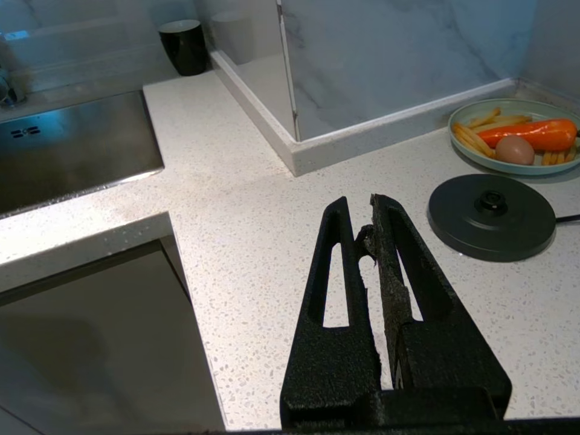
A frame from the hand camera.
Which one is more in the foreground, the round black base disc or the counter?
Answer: The round black base disc.
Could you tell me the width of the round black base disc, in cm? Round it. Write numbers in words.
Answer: Thirteen centimetres.
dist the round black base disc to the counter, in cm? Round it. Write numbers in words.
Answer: Thirty-one centimetres.
